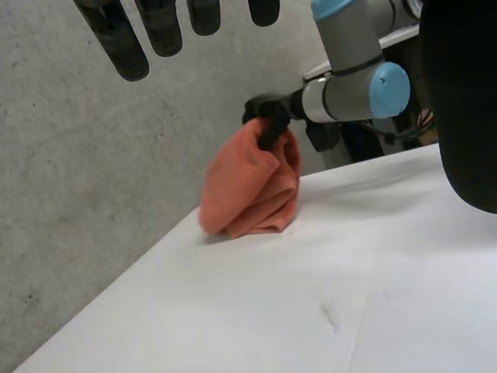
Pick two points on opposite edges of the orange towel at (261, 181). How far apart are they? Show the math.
Physical size: about 15.9 cm
Opposite edges: (208, 171), (298, 188)
Size in the image = sqrt((298 - 208)^2 + (188 - 171)^2) = 92 px
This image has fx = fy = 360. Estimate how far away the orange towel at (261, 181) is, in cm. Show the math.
Distance = focal length * physical size / size in the image = 360 * 15.9 / 92 = 62.2 cm
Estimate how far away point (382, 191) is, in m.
0.571
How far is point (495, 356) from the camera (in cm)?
25.8
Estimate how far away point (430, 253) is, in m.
0.390
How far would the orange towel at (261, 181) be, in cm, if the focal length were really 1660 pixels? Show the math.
Distance = focal length * physical size / size in the image = 1660 * 15.9 / 92 = 286.9 cm
